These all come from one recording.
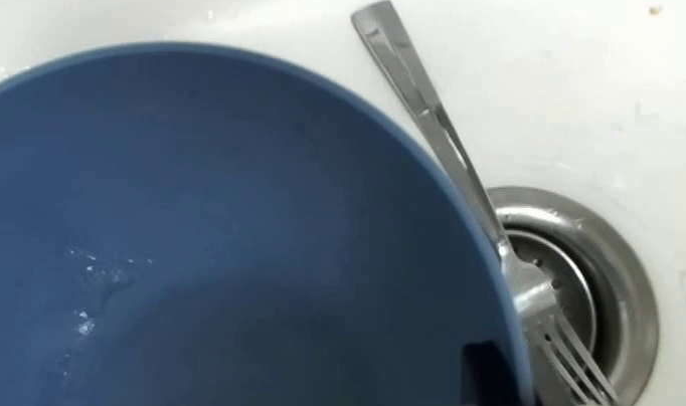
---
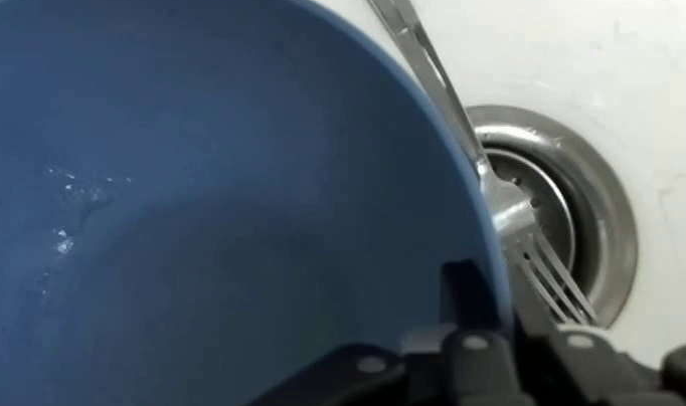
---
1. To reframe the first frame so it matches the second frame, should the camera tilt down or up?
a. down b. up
a
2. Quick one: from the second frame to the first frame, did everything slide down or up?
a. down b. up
a
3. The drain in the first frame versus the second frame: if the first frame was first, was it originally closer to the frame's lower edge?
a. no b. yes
b
